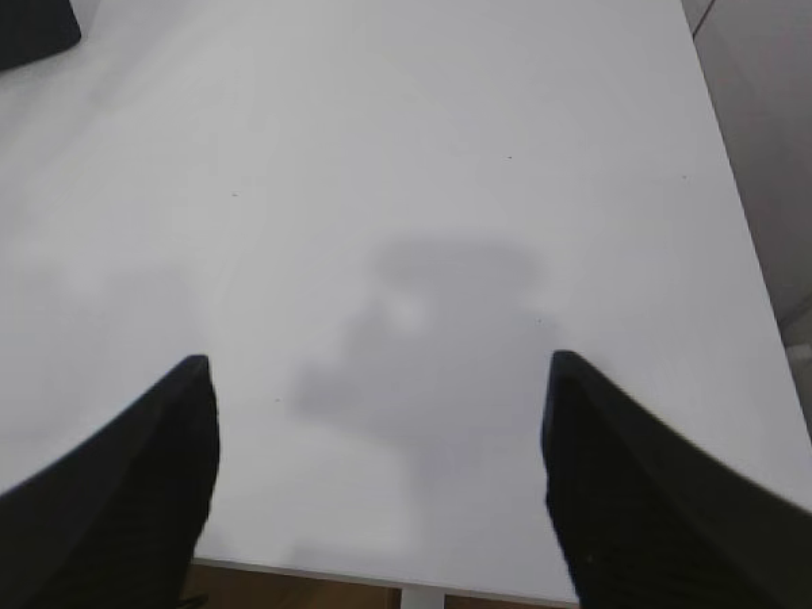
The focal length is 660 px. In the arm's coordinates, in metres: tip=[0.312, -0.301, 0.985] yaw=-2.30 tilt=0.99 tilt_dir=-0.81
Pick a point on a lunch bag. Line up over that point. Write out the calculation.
Lunch bag: at (3, 15)
Where the gripper would land: (313, 575)
Error right in the image ≈ -0.217 m
Error up in the image ≈ 0.334 m
Image right, in the arm's axes = (cos(yaw), sin(yaw)) = (cos(-2.30), sin(-2.30)) = (-0.666, -0.746)
Image up, in the arm's axes = (-sin(yaw), cos(yaw)) = (0.746, -0.666)
Move = error right × image right + error up × image up = -0.217 × (-0.666, -0.746) + 0.334 × (0.746, -0.666) = (0.394, -0.061) m
Target = tip + move = (0.312, -0.301) + (0.394, -0.061) = (0.706, -0.362) m
Length of the move = √(0.394² + (-0.061)²) = 0.399 m
Lined up to begin with (within 0.02 m)? 0.399 ≥ 0.02, so no
